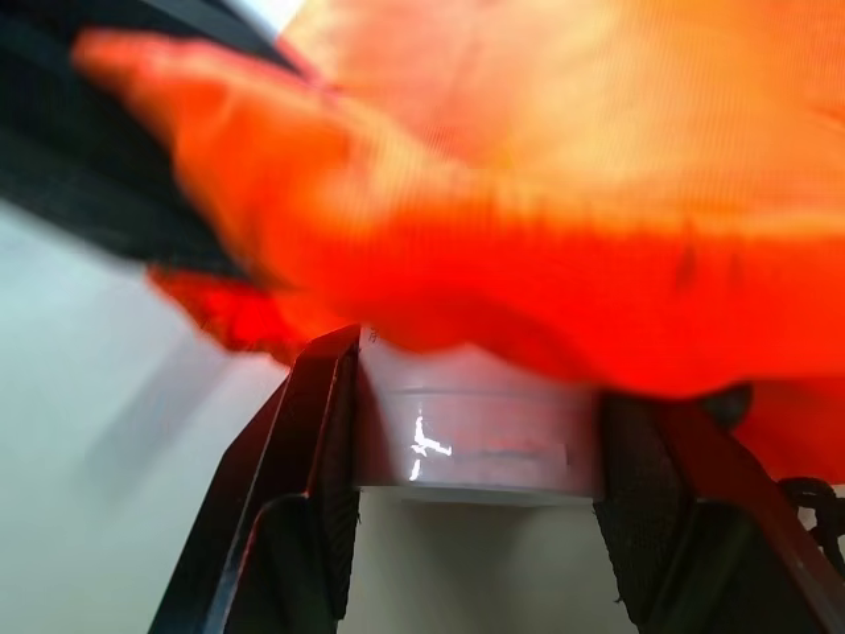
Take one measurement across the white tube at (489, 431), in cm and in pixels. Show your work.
True size ~ 3.5 cm
Opposite edges: (360, 408), (599, 452)
Apparent size = sqrt((599 - 360)**2 + (452 - 408)**2) = 243 px
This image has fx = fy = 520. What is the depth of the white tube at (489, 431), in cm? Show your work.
Distance = focal length * true size / apparent size = 520 * 3.5 / 243 = 7.5 cm
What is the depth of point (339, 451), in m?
0.07
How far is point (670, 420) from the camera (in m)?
0.07
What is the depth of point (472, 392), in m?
0.07
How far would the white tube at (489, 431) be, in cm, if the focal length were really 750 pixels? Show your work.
Distance = focal length * true size / apparent size = 750 * 3.5 / 243 = 10.8 cm
